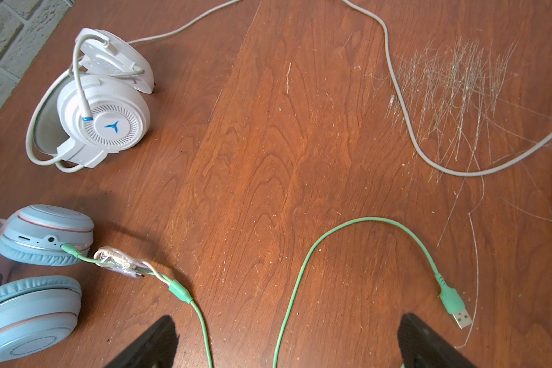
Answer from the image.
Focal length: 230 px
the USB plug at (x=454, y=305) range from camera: 8 in.
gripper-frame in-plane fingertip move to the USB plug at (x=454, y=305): Right: 6 in; down: 3 in.
